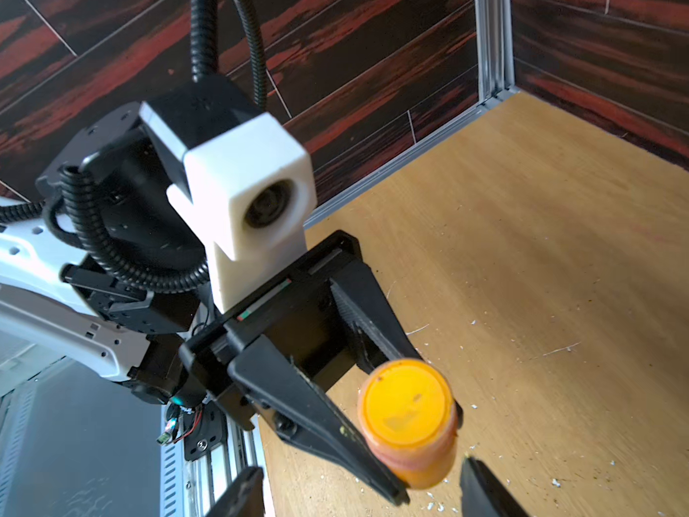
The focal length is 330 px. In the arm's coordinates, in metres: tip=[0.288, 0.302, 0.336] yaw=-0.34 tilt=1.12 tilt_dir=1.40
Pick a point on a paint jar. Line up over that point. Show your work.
Paint jar: pixel (412, 459)
Where the gripper would land: (390, 497)
Gap right in the image ≈ 0.014 m
Gap up in the image ≈ 0.008 m
Image right, in the arm's axes = (cos(yaw), sin(yaw)) = (cos(-0.34), sin(-0.34)) = (0.943, -0.333)
Image up, in the arm's axes = (-sin(yaw), cos(yaw)) = (0.333, 0.943)
Move = gap right × image right + gap up × image up = 0.014 × (0.943, -0.333) + 0.008 × (0.333, 0.943) = (0.016, 0.003) m
Target = tip + move = (0.288, 0.302) + (0.016, 0.003) = (0.304, 0.305) m
Distance to move = √(0.016² + 0.003²) = 0.016 m
Lined up before moving (within 0.02 m)? 0.016 < 0.02, so yes
